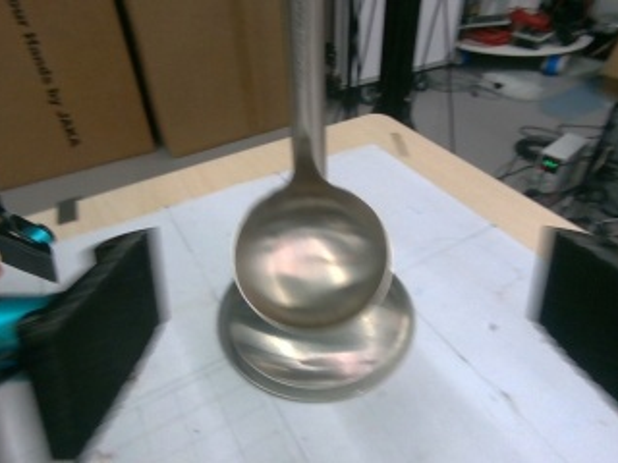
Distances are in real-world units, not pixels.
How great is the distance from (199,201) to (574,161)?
1447 mm

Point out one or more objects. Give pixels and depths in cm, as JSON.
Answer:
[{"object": "bowl", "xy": [321, 357], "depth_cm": 28.5}]

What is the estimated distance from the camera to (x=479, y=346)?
0.293 metres

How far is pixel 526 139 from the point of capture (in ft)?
5.859

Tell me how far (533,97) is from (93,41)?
6.595ft

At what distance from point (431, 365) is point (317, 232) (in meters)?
0.154

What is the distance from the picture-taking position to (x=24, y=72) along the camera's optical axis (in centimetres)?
143.7

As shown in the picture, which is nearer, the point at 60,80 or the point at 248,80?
the point at 60,80

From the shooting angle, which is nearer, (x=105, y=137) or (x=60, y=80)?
(x=60, y=80)

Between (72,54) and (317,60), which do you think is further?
(72,54)

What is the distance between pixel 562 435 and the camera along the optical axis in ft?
0.802

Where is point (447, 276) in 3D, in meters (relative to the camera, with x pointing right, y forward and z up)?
(0.113, 0.345, -0.037)

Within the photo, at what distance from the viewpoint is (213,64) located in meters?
1.655

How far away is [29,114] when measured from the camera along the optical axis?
1519mm

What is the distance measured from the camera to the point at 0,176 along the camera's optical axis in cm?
159.0

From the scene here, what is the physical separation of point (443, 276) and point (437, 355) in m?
0.078

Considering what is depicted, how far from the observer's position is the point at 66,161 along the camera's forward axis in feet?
5.502

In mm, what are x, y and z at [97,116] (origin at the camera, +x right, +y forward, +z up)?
(-835, 1637, 454)
